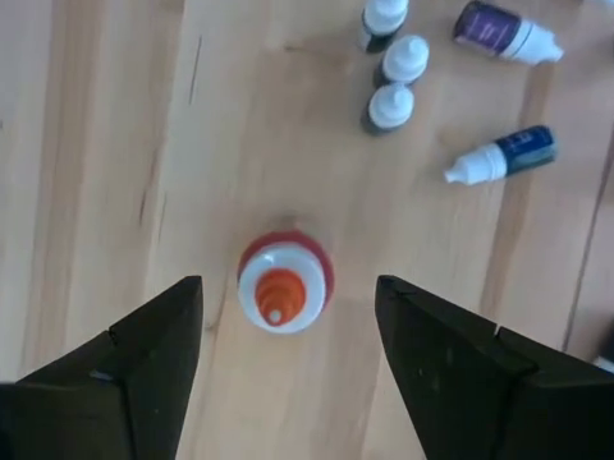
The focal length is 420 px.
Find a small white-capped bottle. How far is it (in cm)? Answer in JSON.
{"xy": [372, 19], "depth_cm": 17.7}
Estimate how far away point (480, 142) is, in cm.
20.7
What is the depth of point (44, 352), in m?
0.245
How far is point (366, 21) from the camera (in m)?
0.182
